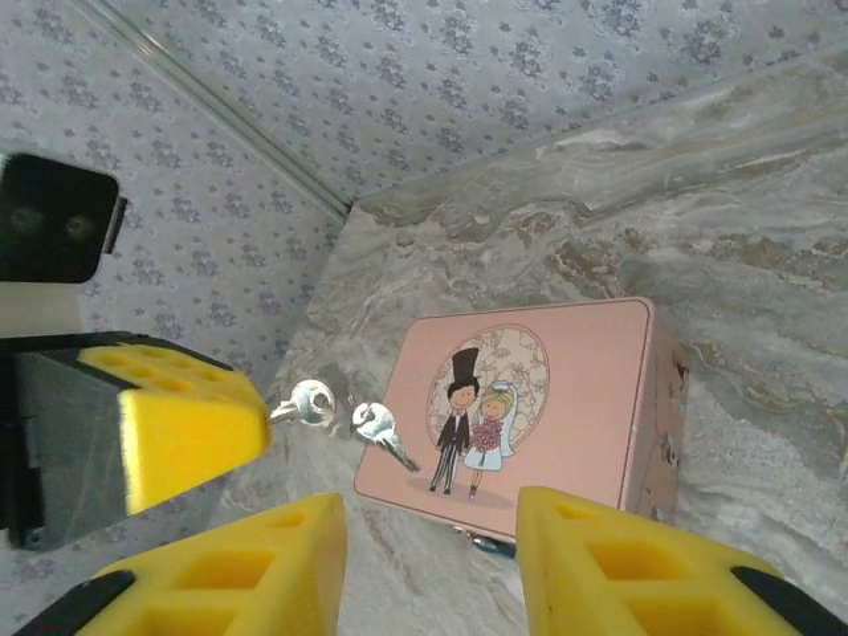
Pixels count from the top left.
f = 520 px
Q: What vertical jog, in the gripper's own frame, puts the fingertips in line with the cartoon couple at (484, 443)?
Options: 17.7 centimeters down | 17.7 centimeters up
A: 17.7 centimeters down
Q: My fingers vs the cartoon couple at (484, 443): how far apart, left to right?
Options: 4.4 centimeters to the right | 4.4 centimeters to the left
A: 4.4 centimeters to the right
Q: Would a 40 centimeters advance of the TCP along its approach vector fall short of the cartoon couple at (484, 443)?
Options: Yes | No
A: No
